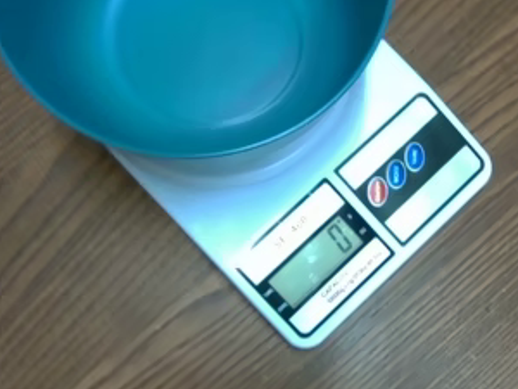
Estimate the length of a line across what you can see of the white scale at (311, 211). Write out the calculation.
Physical span ≈ 15.2 cm
Edge pixels: (208, 254), (410, 66)
Span in the image = √((410 − 208)² + (254 − 66)²) = 276 px
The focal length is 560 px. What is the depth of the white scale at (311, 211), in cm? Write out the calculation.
Depth = focal length × physical span / span in the image = 560 × 15.2 / 276 = 30.8 cm
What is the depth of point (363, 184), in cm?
30.4
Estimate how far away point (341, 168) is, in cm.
30.2
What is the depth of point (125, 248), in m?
0.311
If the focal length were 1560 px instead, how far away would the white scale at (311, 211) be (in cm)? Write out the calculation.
Depth = focal length × physical span / span in the image = 1560 × 15.2 / 276 = 85.9 cm
